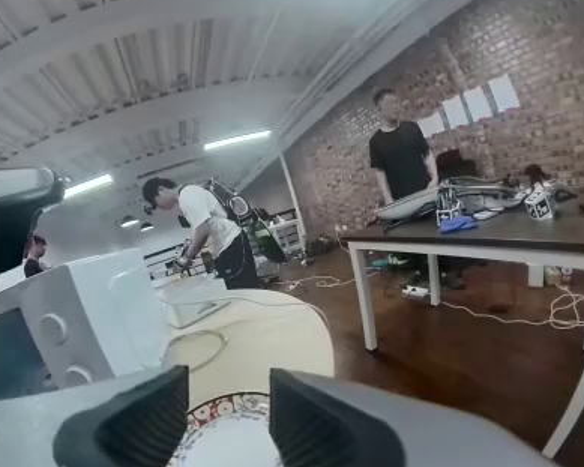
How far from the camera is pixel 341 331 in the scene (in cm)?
158.7

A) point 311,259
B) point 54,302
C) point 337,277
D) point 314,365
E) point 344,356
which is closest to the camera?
point 54,302

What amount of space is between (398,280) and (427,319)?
765 millimetres

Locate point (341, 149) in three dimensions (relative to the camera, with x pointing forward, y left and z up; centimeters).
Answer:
(363.5, -80.5, 131.5)

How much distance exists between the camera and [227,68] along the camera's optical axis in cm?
245.0

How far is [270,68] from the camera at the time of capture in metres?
2.812

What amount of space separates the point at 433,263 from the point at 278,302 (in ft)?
4.681

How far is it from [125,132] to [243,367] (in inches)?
120.72

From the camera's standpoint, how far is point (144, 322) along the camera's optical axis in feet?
1.034

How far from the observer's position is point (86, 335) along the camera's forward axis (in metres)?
0.166

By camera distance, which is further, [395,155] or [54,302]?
[395,155]

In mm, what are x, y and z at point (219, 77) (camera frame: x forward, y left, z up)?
(2559, 797, 2033)

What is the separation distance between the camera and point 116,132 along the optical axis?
2136 mm

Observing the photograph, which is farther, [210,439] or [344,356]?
[344,356]

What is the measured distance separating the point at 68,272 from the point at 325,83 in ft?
11.926

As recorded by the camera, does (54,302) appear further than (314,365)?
No

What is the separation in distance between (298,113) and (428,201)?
3.406 meters

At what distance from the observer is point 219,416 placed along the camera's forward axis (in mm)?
213

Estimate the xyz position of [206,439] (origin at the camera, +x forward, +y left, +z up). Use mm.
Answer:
(182, 82, -234)

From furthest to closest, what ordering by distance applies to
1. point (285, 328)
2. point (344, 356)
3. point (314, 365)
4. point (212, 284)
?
1. point (344, 356)
2. point (212, 284)
3. point (285, 328)
4. point (314, 365)

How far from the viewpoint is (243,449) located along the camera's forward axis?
0.558 feet

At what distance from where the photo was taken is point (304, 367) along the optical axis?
11.86 inches

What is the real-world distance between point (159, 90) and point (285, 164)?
3.233m
